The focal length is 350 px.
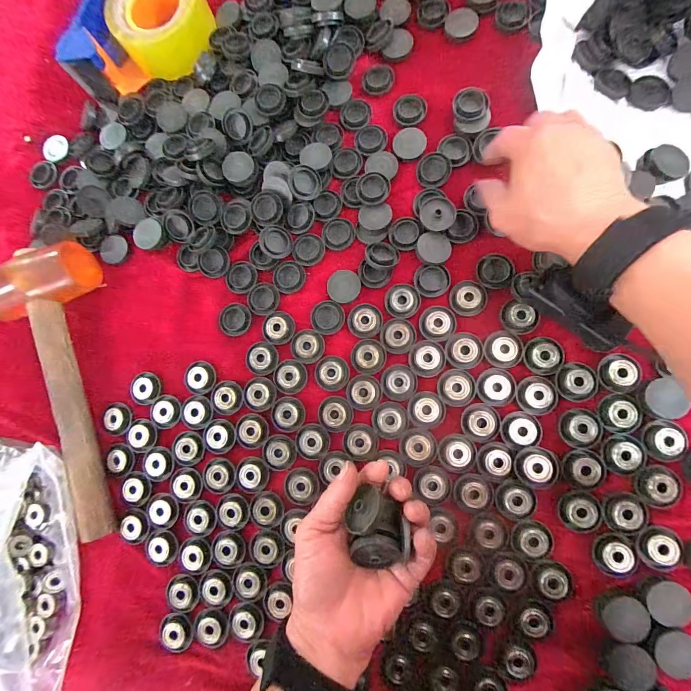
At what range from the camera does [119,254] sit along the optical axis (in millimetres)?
381

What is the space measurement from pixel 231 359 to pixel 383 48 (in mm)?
357

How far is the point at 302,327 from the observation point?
1.123ft

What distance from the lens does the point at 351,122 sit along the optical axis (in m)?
0.361

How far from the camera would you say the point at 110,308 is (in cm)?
37.9

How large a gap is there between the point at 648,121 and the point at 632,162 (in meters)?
0.047

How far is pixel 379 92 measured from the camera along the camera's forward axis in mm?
361

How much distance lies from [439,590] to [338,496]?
0.481 feet

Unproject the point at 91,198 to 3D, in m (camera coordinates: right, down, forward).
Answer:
(-0.280, -0.162, 0.386)

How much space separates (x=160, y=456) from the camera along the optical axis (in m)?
0.349

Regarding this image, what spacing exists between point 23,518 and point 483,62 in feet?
2.152

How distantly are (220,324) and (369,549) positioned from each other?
9.76 inches

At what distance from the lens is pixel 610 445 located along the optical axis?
0.963ft

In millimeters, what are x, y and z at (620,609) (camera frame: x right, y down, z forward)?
(216, 208, 275)

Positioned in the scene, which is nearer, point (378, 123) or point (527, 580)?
point (527, 580)

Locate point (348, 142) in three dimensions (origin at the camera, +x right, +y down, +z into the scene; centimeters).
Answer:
(0.3, -20.8, 35.9)

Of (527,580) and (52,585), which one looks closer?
(527,580)

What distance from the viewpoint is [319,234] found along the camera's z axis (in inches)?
13.75

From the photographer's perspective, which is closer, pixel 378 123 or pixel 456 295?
pixel 456 295

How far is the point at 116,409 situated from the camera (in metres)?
0.364

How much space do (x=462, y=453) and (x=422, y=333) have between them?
0.365ft
